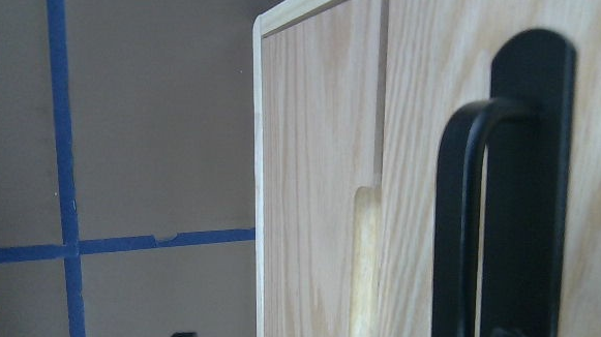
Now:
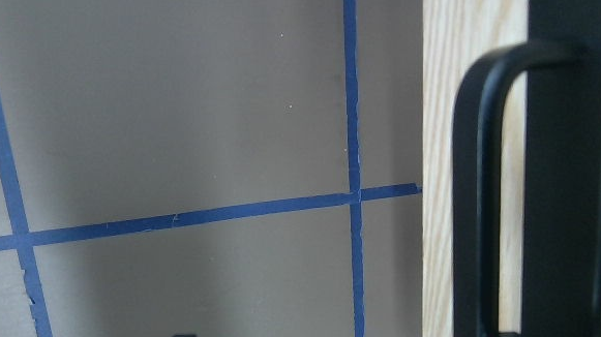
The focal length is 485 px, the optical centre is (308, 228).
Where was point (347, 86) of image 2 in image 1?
[56, 119]
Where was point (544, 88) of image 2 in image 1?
moved
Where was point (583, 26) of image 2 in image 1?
moved
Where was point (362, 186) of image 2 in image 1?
[82, 237]
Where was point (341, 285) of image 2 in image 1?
out of view
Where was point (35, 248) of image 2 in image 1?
out of view
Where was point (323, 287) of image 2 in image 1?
out of view
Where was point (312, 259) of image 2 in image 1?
[13, 324]
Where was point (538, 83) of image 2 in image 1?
moved
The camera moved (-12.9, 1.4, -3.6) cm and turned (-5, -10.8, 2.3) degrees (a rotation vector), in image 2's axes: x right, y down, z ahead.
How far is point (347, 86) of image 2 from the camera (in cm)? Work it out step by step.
In image 1: (56, 119)
Lens distortion: small
With the camera's turn undone = (56, 119) rotated by (5, 10.8, -2.3) degrees = (154, 92)
Disparity in x = 154 - 347 = -193 px
Pixels from centre = 154 - 308 = -154 px
Depth = (focal length * move right - pixels from centre * move ahead) / disparity = (485 * (-12.9) - (-154) * (-3.6)) / (-193) = (-6256.5 - 554.4) / (-193) = -6810.9 / (-193) = 35.3 cm
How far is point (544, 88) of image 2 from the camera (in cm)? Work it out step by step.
In image 1: it moved, so can't triangulate
Depth by eye ~ 14.0 cm
